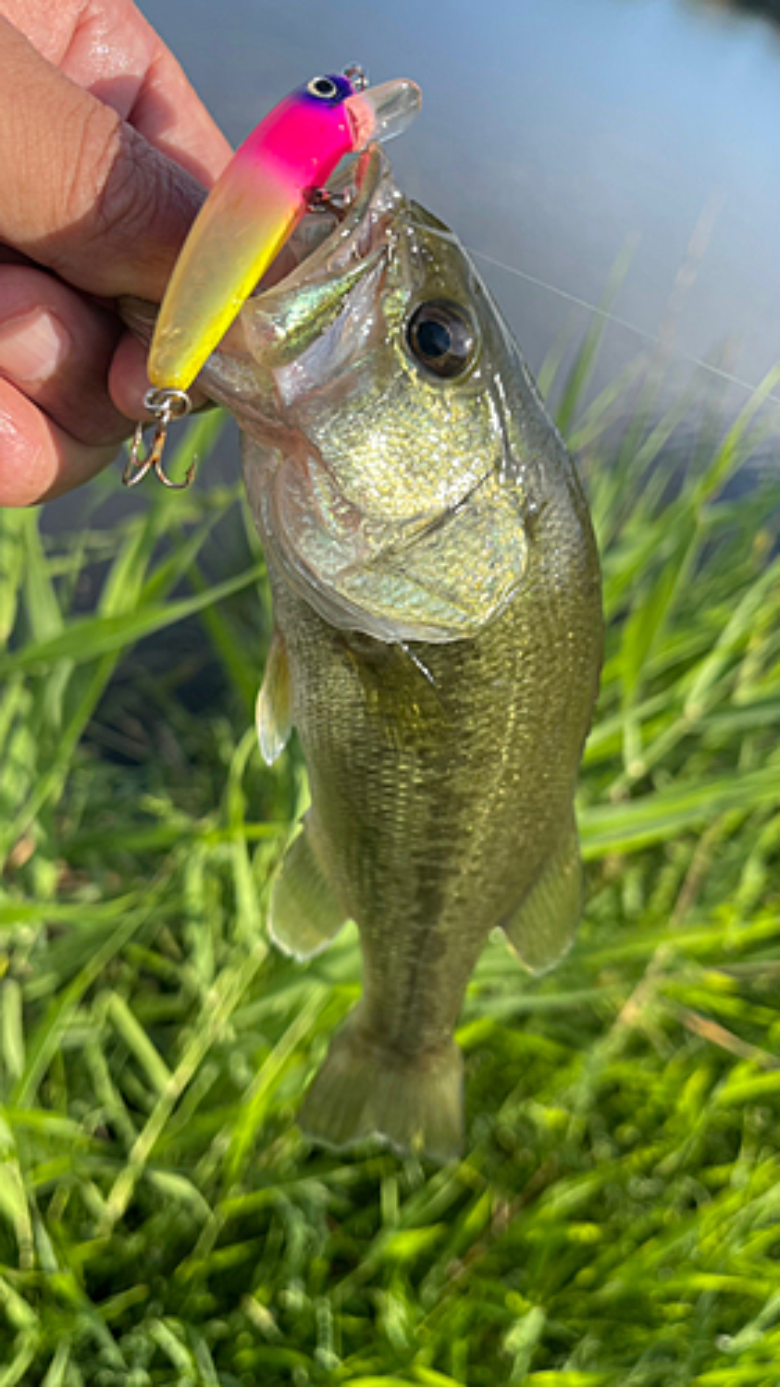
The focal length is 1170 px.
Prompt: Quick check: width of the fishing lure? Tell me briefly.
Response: 13 mm, roughly.

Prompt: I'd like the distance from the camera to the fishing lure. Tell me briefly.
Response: Looks like 172 mm.

